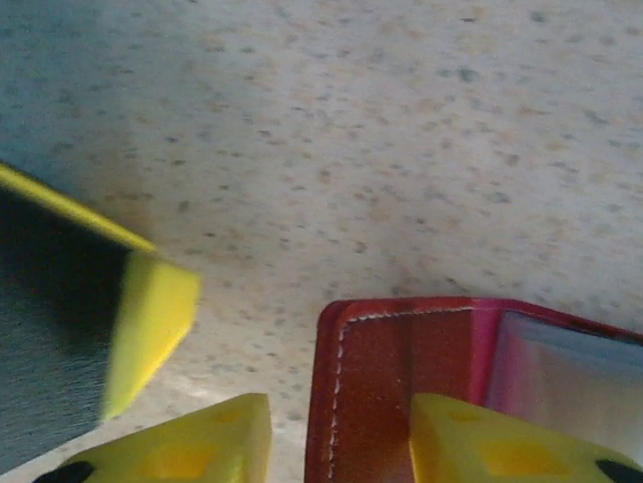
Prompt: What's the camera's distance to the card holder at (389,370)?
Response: about 10.3 cm

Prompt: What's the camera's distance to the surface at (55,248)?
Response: about 7.5 cm

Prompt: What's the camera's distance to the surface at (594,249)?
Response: about 13.1 cm

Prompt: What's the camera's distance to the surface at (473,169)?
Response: about 13.4 cm

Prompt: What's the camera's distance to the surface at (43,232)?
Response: about 7.3 cm

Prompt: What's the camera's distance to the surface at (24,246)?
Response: about 7.1 cm

